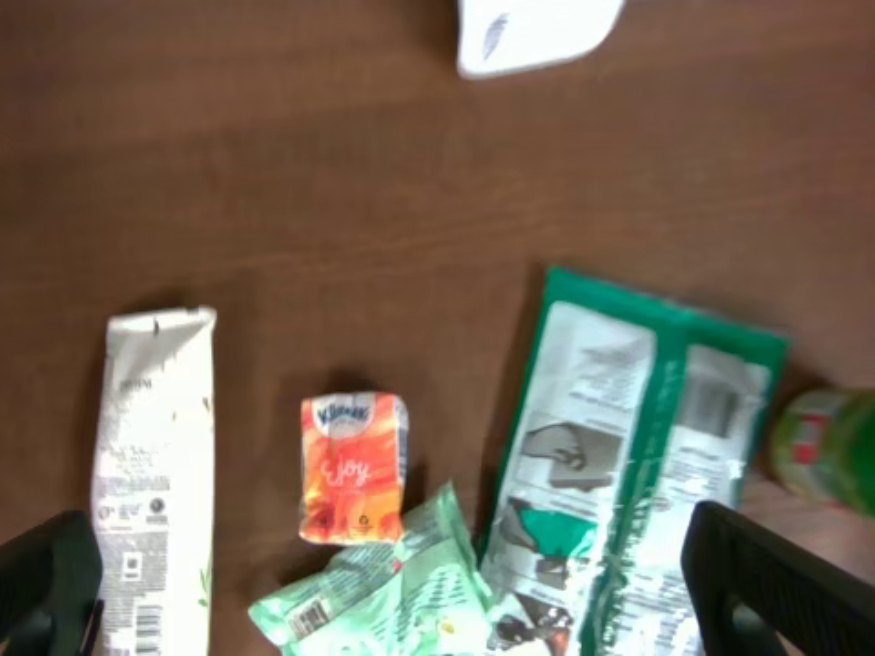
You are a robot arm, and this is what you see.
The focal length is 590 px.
Does the orange tissue pack lie on the left-hand or right-hand side of the gripper? -> left
Work out how much the end effector should move sideways and vertically to point at the soft light green packet at x=396, y=600. -> right by 0.1 centimetres / down by 18.3 centimetres
How far must the end effector move forward until its tips are level with the white tube at x=152, y=489? -> 16.6 centimetres
